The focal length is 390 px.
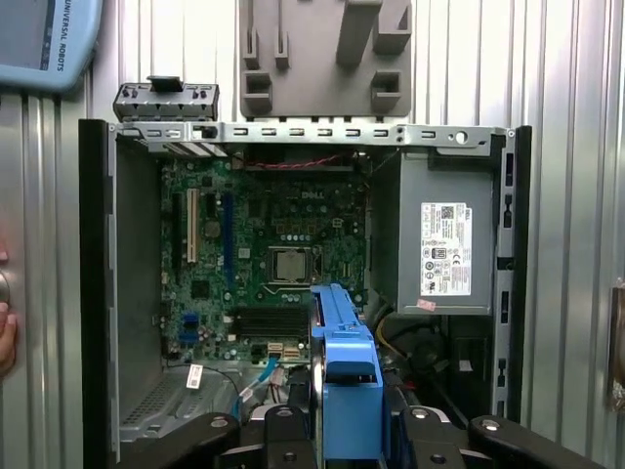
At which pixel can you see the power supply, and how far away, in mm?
(444, 245), 321 mm

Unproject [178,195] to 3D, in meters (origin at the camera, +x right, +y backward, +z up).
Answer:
(-0.157, -0.451, 0.051)

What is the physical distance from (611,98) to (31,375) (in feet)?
2.64

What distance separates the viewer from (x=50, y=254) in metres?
0.48

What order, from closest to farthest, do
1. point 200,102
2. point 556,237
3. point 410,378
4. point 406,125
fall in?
point 406,125 → point 200,102 → point 410,378 → point 556,237

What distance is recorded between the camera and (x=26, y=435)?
485 mm

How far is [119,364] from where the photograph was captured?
1.065ft

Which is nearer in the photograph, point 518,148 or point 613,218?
point 518,148

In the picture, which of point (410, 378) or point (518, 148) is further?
point (410, 378)

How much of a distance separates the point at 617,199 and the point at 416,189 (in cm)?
33.6

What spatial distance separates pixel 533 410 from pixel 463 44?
46.9 cm

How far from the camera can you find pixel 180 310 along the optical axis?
0.46 meters

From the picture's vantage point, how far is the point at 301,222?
459 millimetres

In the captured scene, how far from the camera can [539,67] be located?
0.47 metres

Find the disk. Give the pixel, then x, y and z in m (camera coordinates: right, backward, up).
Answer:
(347,382), at (0.012, -0.137, -0.051)

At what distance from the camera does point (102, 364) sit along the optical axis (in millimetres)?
309

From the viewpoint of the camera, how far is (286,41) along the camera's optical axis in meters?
0.44

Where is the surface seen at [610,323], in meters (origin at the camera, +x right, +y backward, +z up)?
(0.378, -0.483, -0.107)

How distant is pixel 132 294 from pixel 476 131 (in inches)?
13.23
